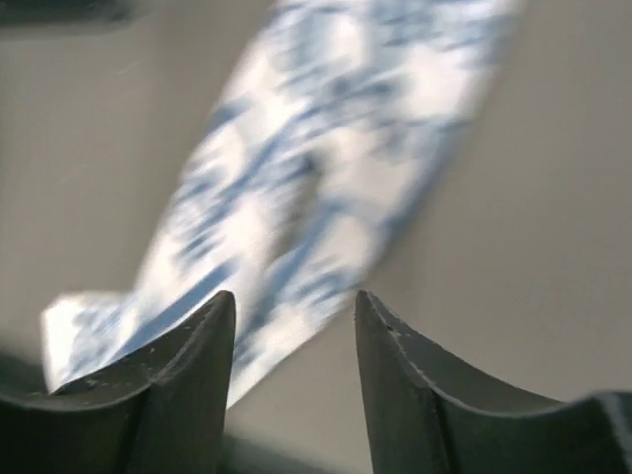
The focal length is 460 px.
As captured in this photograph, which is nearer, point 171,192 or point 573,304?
point 573,304

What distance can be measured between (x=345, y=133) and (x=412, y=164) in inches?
1.70

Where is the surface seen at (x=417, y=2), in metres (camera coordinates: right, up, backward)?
(0.054, 0.126, -0.245)

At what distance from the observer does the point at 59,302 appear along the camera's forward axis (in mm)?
351

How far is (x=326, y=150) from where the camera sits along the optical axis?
10.60 inches

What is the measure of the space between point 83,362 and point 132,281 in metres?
0.07

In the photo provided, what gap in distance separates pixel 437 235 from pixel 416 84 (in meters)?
0.08

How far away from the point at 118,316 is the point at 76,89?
17.6 cm

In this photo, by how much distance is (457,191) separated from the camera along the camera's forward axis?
24.5 centimetres

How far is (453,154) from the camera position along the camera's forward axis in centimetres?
24.6

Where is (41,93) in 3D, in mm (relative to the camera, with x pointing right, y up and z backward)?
(-219, 114, -355)

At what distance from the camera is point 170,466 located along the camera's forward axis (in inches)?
2.79

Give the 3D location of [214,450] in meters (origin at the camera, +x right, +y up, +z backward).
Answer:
(-0.024, -0.051, -0.108)

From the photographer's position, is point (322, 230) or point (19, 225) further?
point (19, 225)

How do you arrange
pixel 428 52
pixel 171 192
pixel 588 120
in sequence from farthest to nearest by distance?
1. pixel 171 192
2. pixel 428 52
3. pixel 588 120

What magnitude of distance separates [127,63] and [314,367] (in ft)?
0.82

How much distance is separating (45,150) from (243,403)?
251 millimetres

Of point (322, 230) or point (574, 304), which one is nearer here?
point (574, 304)

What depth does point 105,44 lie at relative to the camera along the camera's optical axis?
0.33 meters

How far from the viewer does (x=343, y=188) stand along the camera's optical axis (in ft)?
0.87

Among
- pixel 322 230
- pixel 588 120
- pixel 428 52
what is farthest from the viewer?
pixel 322 230

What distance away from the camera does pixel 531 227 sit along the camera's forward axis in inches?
9.17

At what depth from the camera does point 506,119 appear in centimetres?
23.6
